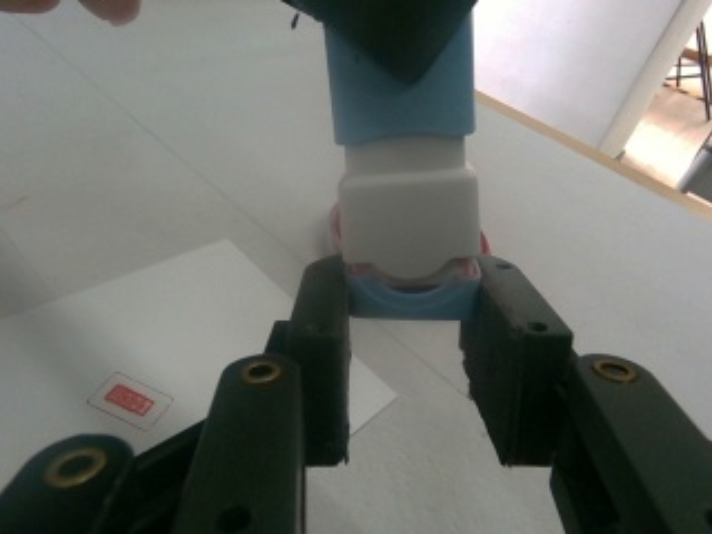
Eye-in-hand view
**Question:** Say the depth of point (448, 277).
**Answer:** Point (448, 277) has a depth from the camera of 8.9cm.

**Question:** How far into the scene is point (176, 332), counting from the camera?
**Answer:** In this image, the depth of point (176, 332) is roughly 17.3cm.

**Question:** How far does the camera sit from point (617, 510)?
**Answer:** In camera coordinates, point (617, 510) has a depth of 5.3cm.

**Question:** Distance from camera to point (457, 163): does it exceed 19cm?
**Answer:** No.

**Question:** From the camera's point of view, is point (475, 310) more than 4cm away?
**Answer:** Yes.

